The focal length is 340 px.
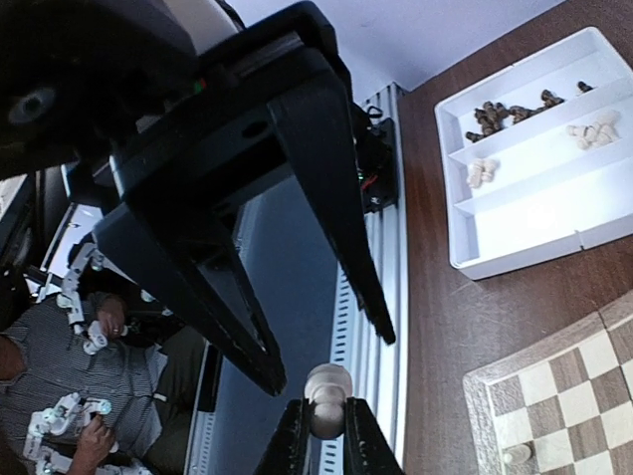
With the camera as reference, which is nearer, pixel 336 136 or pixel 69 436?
pixel 336 136

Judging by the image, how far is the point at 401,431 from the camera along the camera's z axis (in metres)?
0.326

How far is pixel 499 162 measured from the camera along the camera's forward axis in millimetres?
374

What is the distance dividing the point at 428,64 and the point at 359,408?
664 millimetres

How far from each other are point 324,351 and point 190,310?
40.9 cm

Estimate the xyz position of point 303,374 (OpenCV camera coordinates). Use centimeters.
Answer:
(-2.1, 20.8, 48.4)

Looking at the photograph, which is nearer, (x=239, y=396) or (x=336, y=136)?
(x=336, y=136)

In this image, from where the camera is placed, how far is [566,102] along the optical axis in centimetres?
29.2

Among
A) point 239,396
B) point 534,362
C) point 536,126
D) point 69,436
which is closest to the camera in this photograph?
point 534,362

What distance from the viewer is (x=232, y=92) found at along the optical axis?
0.081 metres

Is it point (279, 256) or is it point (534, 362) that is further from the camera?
point (279, 256)

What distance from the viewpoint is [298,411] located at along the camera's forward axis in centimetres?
8.3

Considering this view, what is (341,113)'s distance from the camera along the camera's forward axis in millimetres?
80

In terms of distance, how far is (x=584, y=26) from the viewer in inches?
12.63

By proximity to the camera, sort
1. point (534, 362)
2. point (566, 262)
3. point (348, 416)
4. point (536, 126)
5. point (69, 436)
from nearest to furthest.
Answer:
point (348, 416) < point (534, 362) < point (566, 262) < point (536, 126) < point (69, 436)

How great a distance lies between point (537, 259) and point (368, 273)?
282 millimetres

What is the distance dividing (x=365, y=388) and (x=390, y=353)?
0.056 meters

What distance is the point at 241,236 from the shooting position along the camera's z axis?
0.903m

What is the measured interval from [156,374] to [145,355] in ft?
0.333

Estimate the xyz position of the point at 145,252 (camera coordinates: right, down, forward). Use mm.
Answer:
(-48, 4, 87)

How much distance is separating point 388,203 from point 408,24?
0.338 m

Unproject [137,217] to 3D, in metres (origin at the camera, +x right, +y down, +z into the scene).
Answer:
(-0.049, -0.005, 0.084)

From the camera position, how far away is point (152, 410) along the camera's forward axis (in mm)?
826
